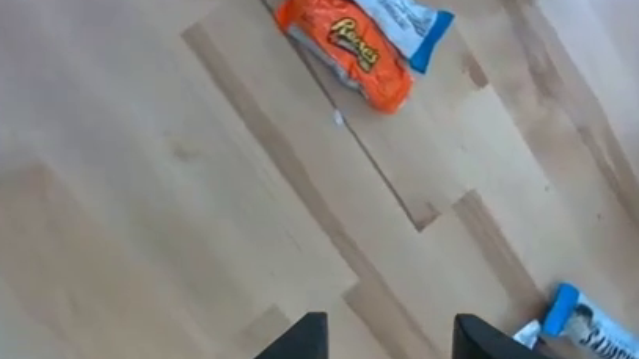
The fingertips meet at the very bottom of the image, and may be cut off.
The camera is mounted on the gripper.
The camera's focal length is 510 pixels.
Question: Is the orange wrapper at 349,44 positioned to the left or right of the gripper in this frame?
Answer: Left, no doubt.

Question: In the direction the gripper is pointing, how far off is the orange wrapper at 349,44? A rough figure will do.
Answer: About 18 cm along the axis.

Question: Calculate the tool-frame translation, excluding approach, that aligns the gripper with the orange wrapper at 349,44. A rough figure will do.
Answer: Move 1 cm left and 6 cm up.

